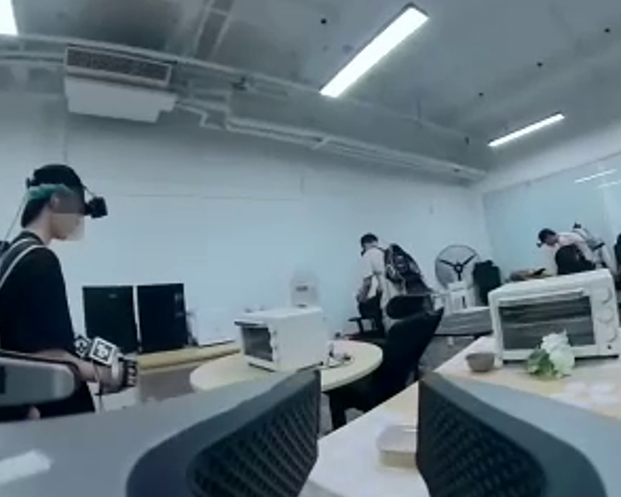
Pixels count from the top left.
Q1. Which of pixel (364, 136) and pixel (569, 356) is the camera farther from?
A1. pixel (364, 136)

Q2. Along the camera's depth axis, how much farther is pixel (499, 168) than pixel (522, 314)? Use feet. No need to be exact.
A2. 13

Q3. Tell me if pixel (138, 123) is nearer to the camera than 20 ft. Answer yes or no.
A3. yes

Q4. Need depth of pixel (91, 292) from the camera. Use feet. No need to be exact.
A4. 7

